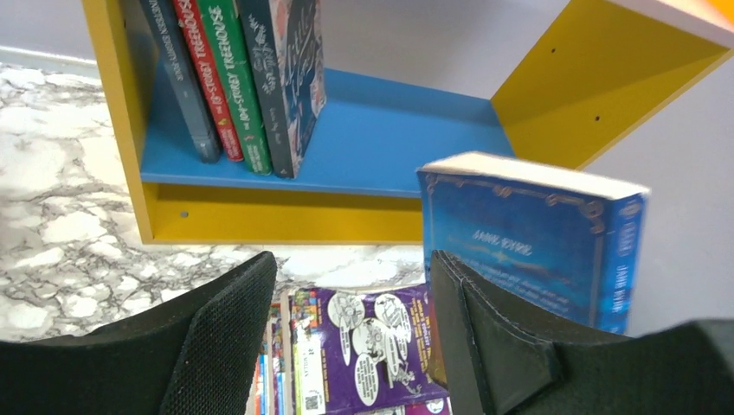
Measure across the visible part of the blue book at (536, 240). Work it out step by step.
Actual size ~ 14.9 cm
Endpoints: (424, 219), (635, 259)
Size in the image = sqrt((635 - 424)**2 + (259 - 219)**2) = 215 px
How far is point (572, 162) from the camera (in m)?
0.48
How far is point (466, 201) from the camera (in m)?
0.27
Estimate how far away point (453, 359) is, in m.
0.11
